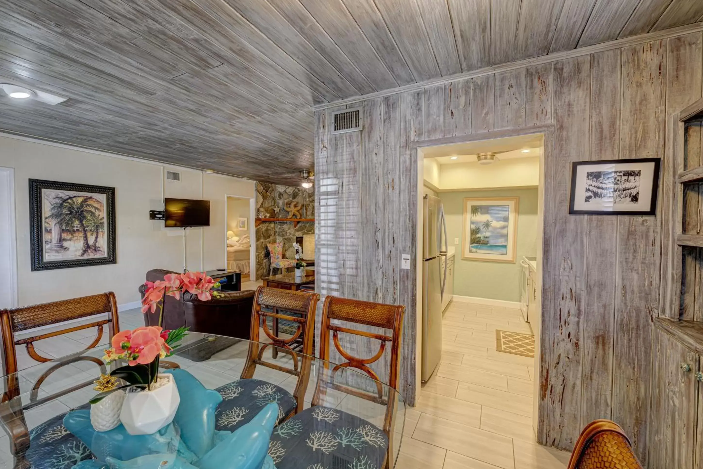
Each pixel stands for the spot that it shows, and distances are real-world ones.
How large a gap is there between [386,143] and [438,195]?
3187 mm

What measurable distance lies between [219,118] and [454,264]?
172 inches

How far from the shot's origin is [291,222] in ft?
27.0

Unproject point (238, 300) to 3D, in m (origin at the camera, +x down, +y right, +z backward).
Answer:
(0.70, -1.20, -3.09)

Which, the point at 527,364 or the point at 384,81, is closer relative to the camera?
the point at 384,81

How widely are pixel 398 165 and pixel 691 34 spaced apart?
1.69m

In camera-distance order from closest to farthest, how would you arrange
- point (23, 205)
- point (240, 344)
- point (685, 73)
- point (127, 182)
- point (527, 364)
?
1. point (685, 73)
2. point (240, 344)
3. point (527, 364)
4. point (23, 205)
5. point (127, 182)

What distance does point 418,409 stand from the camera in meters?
2.26

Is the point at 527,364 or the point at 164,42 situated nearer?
the point at 164,42

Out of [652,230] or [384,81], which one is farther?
[384,81]

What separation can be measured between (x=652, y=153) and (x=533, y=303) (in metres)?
2.51

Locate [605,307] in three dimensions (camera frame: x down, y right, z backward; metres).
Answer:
(0.44, 1.53, -1.73)

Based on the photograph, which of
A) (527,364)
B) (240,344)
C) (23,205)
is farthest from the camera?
(23,205)

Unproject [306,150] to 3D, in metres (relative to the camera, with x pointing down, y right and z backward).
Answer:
(-1.25, -0.66, -4.31)

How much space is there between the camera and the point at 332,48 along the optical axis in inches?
68.7

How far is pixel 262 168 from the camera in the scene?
18.5ft

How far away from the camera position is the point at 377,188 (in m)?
2.35

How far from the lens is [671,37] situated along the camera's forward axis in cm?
156

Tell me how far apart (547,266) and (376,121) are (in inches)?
63.8

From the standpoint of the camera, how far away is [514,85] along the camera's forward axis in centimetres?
189

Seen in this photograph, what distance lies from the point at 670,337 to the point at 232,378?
2576mm

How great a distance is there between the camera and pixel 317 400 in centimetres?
145

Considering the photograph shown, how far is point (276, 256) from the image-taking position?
7353 mm
